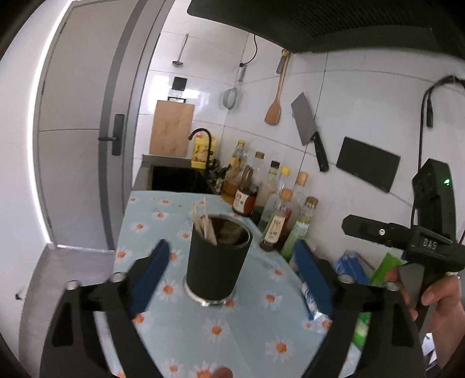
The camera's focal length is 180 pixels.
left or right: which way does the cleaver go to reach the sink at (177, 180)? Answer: left
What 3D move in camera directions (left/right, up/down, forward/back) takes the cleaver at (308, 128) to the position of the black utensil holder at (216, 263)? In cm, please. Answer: 26.6 centimetres left; 32.3 centimetres down; 23.4 centimetres back
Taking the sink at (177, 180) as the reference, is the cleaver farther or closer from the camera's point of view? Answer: closer
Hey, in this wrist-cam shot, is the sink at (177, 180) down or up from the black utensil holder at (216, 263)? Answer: up
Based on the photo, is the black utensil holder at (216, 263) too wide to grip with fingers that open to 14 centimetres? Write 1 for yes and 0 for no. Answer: 0
